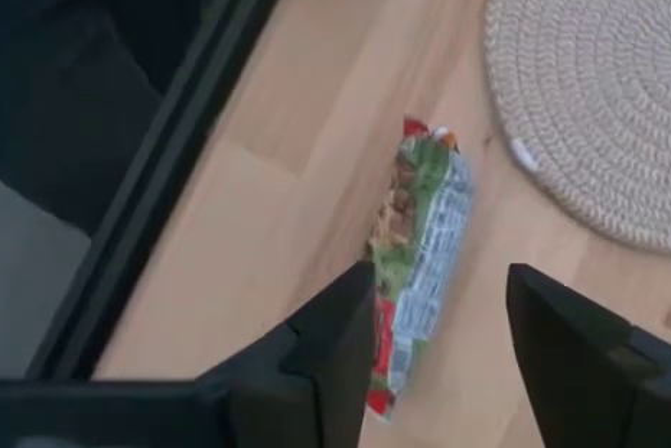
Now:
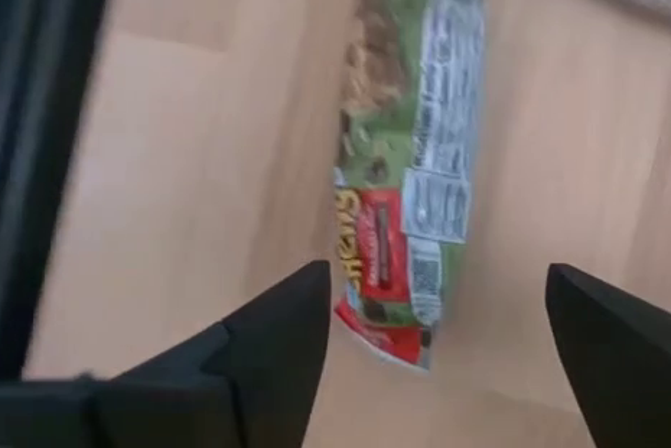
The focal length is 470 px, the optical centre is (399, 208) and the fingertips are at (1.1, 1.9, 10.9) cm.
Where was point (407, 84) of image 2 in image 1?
[414, 238]
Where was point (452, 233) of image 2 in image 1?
[421, 334]
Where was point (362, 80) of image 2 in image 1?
[386, 228]
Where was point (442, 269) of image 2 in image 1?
[410, 357]
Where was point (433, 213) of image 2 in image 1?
[412, 320]
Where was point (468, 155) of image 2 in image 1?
[442, 287]
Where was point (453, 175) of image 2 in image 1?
[430, 298]
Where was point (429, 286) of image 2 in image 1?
[401, 367]
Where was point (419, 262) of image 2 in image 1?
[398, 350]
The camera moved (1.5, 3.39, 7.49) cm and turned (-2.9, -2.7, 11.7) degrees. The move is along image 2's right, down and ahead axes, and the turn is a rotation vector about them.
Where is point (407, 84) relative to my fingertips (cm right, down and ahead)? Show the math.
Match in image 1: (414, 238)
Lens distortion: small
Corrected for the turn = (414, 238) rotated by (2.9, 2.7, -11.7) degrees = (439, 208)
Disparity in y = 208 − 84 = 124 px
Pixels from centre = 208 − 208 = 0 px
Depth = (focal length × move down − pixels from centre × move ahead) / disparity = (470 × 3.39 − 0 × 7.49) / 124 = (1593.3 − 0) / 124 = 1593.3 / 124 = 12.8 cm
Right of the camera = (x − centre x) × depth / focal length = (407 − 399) × 12.8 / 470 = 0.2 cm
Down from the camera = (y − centre y) × depth / focal length = (84 − 208) × 12.8 / 470 = -3.4 cm
From the fingertips = (right, down, depth) − fingertips = (0.2, -3.4, 12.8) − (1.1, 1.9, 10.9) = (-0.9, -5.3, 1.9) cm
Between the fingers? no
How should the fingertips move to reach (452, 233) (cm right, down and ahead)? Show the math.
Match in image 1: (421, 334)
Lens distortion: small
Corrected for the turn = (421, 334) rotated by (2.9, 2.7, -11.7) degrees = (465, 300)
Disparity in y = 300 − 233 = 67 px
Pixels from centre = 300 − 208 = 92 px
Depth = (focal length × move down − pixels from centre × move ahead) / disparity = (470 × 3.39 − 92 × 7.49) / 67 = (1593.3 − 689.08) / 67 = 904.22 / 67 = 13.5 cm
Right of the camera = (x − centre x) × depth / focal length = (452 − 399) × 13.5 / 470 = 1.5 cm
Down from the camera = (y − centre y) × depth / focal length = (233 − 208) × 13.5 / 470 = 0.7 cm
From the fingertips = (right, down, depth) − fingertips = (1.5, 0.7, 13.5) − (1.1, 1.9, 10.9) = (0.4, -1.2, 2.6) cm
Between the fingers? no
